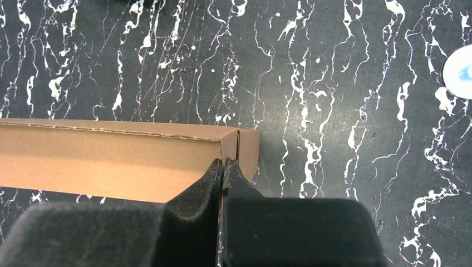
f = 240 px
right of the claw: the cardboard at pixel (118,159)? No.
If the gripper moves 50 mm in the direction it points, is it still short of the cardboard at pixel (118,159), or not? No.
